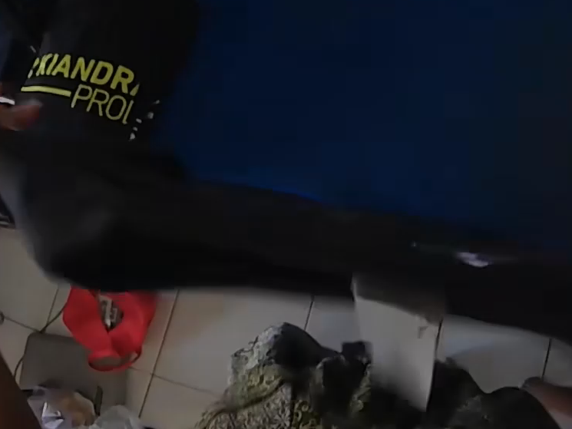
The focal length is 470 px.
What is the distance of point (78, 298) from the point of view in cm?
133.0

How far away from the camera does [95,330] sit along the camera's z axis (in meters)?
1.34

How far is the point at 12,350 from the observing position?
135.0 centimetres

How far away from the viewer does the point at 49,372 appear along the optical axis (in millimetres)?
1238

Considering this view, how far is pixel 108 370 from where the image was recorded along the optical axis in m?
1.32
